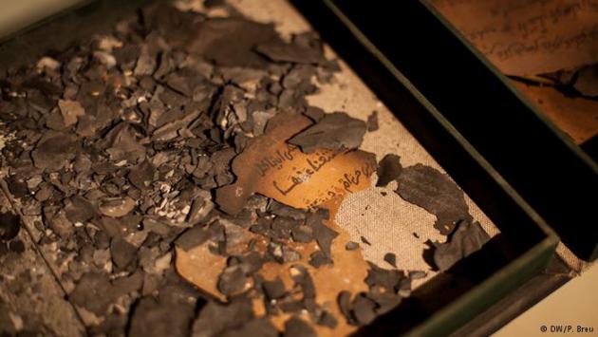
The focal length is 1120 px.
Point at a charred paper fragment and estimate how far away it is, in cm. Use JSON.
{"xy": [293, 170], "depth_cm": 53.0}
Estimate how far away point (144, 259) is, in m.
0.51
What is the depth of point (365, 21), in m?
0.59
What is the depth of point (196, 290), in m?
0.50
